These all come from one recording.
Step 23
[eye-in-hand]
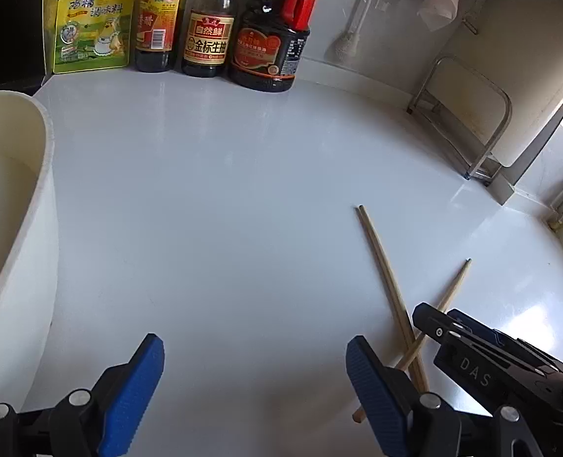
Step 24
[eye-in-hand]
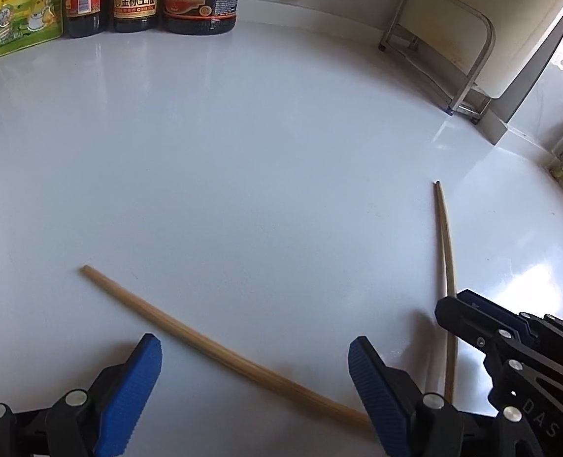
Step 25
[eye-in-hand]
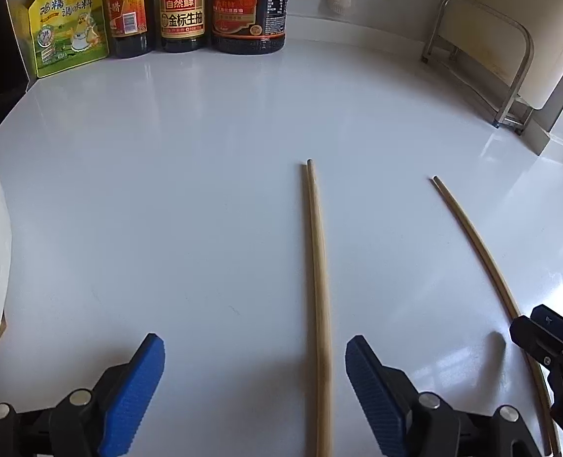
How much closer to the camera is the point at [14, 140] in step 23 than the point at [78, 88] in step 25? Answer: 12.6 cm
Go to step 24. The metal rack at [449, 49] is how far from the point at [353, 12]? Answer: 18.0 cm
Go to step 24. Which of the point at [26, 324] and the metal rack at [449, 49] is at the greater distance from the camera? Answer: The metal rack at [449, 49]
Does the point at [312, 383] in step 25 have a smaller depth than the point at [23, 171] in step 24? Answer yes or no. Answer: Yes
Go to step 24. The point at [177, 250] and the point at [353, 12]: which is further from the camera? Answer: The point at [353, 12]
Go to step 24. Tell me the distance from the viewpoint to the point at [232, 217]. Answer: 16.3 cm
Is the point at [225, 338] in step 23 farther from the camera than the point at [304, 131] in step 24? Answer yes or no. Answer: No
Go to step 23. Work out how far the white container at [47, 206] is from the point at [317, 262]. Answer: 17.6 cm
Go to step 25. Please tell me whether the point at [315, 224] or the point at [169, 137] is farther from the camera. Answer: The point at [169, 137]
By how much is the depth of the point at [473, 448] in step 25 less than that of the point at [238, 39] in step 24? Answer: 27.8 cm
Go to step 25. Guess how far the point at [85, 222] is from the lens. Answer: 16.1 cm
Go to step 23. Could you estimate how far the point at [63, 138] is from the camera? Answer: 23.2 cm
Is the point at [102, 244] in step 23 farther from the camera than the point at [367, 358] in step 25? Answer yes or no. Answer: Yes
